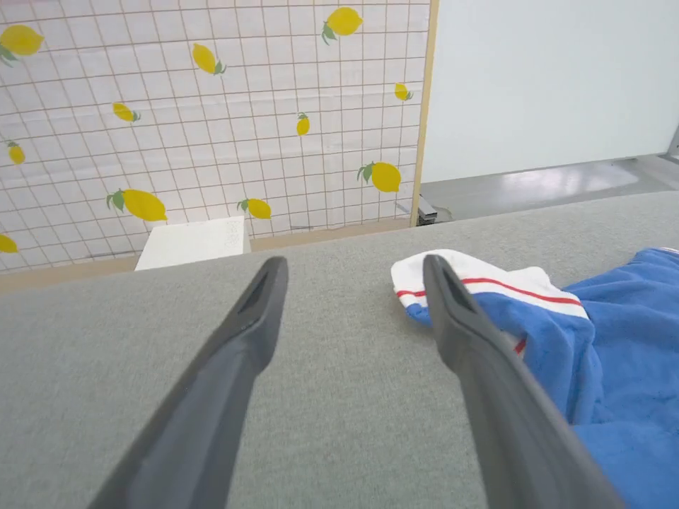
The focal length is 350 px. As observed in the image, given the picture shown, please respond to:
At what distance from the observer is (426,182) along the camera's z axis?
116.9 cm

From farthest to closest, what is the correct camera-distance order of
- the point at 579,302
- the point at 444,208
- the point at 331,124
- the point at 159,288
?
1. the point at 444,208
2. the point at 331,124
3. the point at 159,288
4. the point at 579,302

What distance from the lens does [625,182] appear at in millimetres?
1294

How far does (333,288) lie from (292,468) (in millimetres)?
155

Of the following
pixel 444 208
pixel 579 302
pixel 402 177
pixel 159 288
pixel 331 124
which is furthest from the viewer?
pixel 444 208

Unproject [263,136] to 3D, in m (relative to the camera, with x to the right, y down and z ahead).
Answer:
(-0.170, -0.267, 0.763)

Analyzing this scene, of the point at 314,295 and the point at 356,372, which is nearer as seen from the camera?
the point at 356,372

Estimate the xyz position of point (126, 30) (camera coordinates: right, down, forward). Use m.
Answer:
(-0.384, -0.405, 0.594)

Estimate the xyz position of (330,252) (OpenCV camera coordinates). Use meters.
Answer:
(-0.010, -0.003, 0.382)

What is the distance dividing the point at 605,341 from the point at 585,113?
1230 mm

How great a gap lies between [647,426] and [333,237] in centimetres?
81.0

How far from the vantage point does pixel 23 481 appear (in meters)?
0.20

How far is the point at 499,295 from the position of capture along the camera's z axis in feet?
0.77

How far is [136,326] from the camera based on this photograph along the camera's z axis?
29.4 centimetres

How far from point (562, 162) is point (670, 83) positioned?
450mm

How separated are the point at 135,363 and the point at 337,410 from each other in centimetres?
15.9

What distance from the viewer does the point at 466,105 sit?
1.01 metres

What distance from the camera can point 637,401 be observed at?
0.21m

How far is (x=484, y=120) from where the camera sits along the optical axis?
105.7cm

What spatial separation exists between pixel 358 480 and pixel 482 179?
47.37 inches

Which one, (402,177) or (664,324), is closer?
(664,324)

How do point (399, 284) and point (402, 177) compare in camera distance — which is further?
point (402, 177)

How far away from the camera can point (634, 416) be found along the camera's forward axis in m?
0.20
